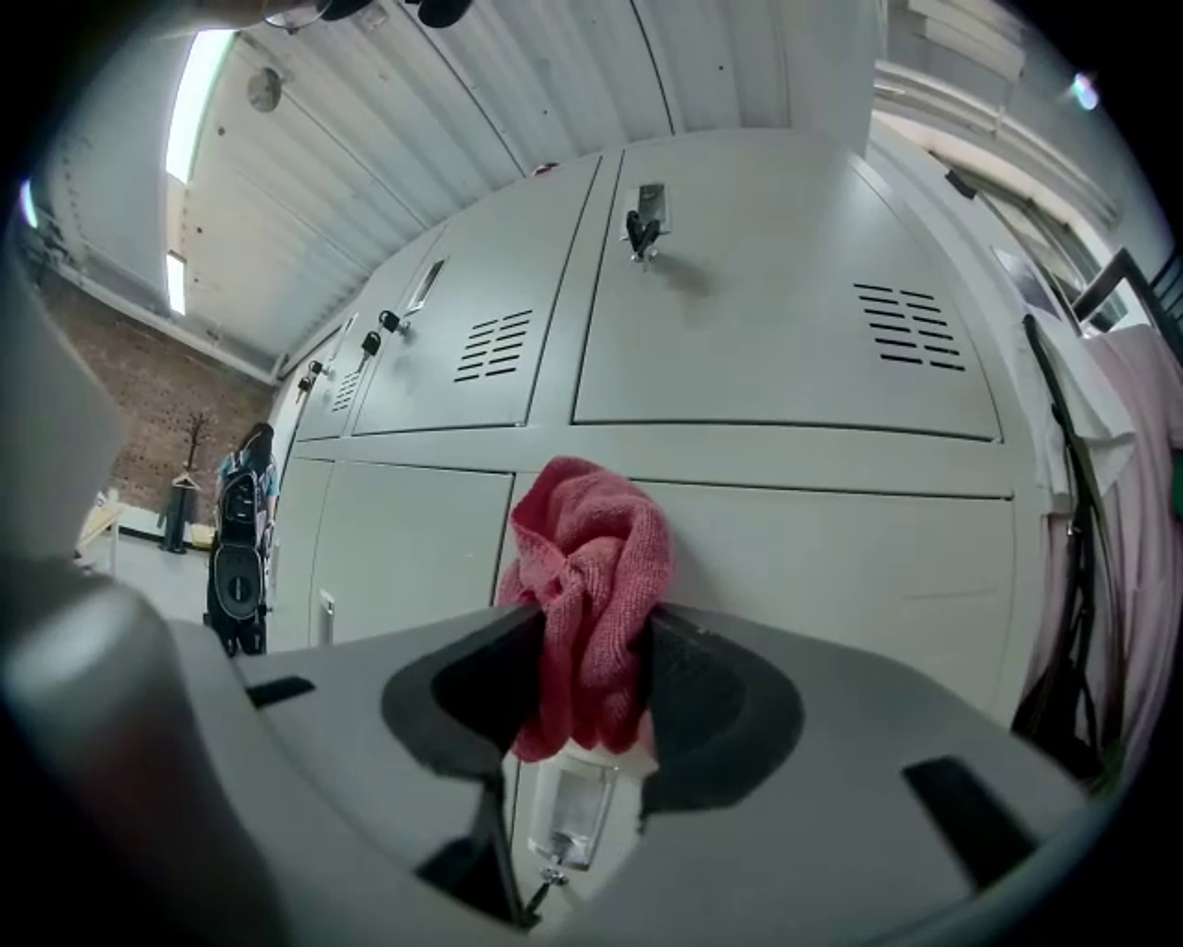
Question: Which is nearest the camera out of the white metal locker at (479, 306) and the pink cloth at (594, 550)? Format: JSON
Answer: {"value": "pink cloth"}

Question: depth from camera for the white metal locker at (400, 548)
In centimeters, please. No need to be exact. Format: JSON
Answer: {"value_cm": 18}

